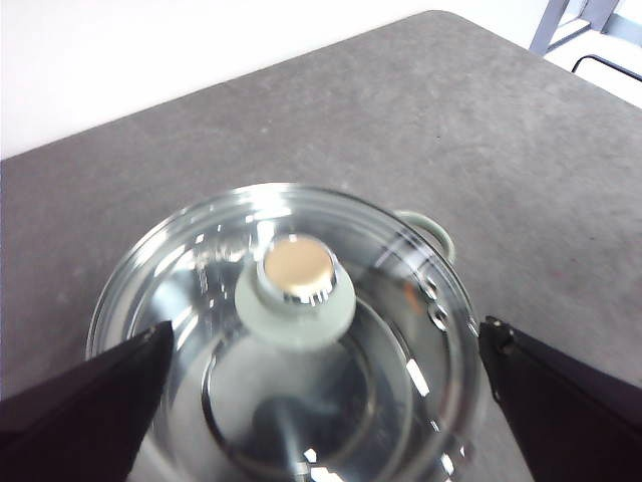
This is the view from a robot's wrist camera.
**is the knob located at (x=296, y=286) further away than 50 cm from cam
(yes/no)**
No.

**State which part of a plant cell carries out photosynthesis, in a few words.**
The chloroplast

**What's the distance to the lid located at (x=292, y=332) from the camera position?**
It's about 25.4 cm away.

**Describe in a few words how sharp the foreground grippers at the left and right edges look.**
Dark and somewhat blurry

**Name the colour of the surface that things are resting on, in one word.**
Grey

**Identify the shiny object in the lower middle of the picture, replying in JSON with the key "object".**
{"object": "pot with a lid"}

